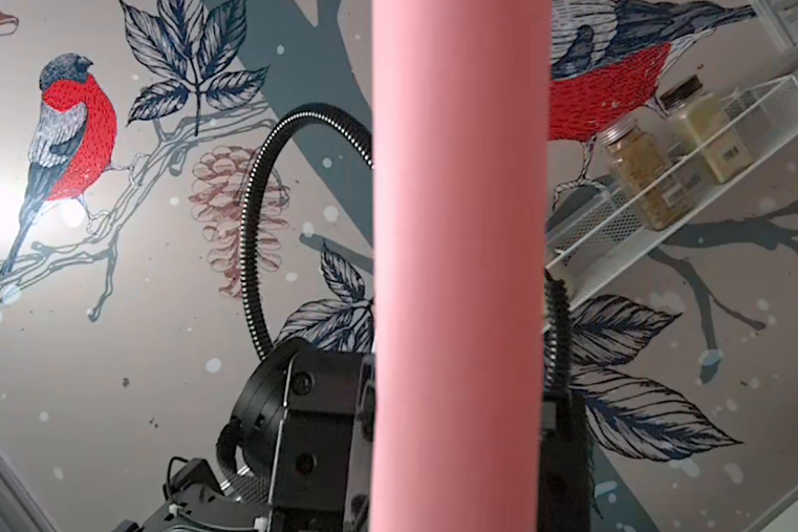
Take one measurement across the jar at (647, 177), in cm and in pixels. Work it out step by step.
True size ≈ 11.4 cm
Edge pixels: (614, 125), (676, 221)
Size in the image = √((676 - 614)² + (221 - 125)²) = 114 px
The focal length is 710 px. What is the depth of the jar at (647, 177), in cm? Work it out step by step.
Depth = focal length × true size / size in the image = 710 × 11.4 / 114 = 71.0 cm
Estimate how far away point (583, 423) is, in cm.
23.2
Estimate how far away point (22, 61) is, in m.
0.787
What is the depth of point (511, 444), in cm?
8.2
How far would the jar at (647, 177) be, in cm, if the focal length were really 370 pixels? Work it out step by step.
Depth = focal length × true size / size in the image = 370 × 11.4 / 114 = 37.0 cm
